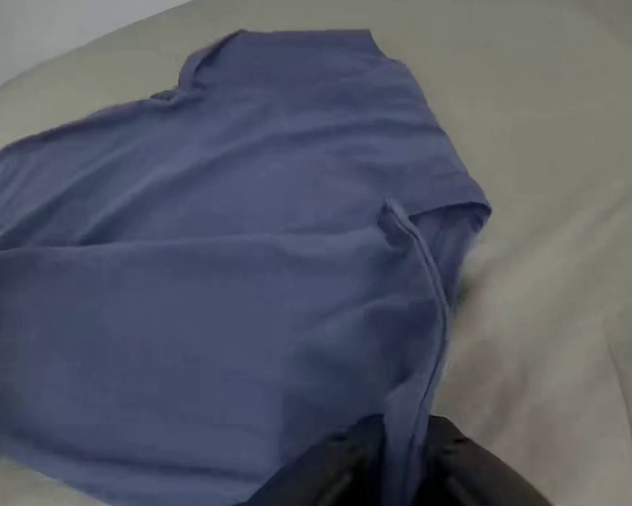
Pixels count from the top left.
Between point (236, 162) and point (126, 107), the nearer to the camera turns out to be point (236, 162).
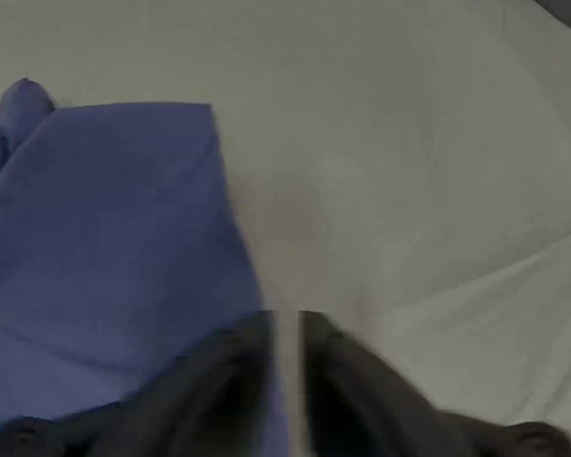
Between point (422, 337) and point (557, 250), the nearer to the camera turns out to be point (422, 337).
